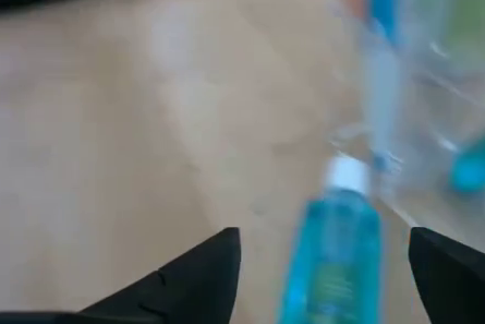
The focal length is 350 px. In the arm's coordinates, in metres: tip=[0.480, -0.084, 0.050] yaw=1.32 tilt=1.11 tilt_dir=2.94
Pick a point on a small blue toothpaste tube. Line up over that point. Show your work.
Small blue toothpaste tube: at (328, 276)
Where the gripper would land: (326, 290)
Gap right in the image: about 0.002 m
Gap up in the image: about 0.006 m
Image right, in the arm's axes = (cos(yaw), sin(yaw)) = (cos(1.32), sin(1.32)) = (0.248, 0.969)
Image up, in the arm's axes = (-sin(yaw), cos(yaw)) = (-0.969, 0.248)
Move = gap right * image right + gap up * image up = 0.002 * (0.248, 0.969) + 0.006 * (-0.969, 0.248) = (-0.005, 0.003) m
Goal = tip + move = (0.480, -0.084) + (-0.005, 0.003) = (0.475, -0.081) m
Length of the move = sqrt((-0.005)^2 + 0.003^2) = 0.006 m
Lined up to begin with (within 0.02 m)? 0.006 < 0.02, so yes
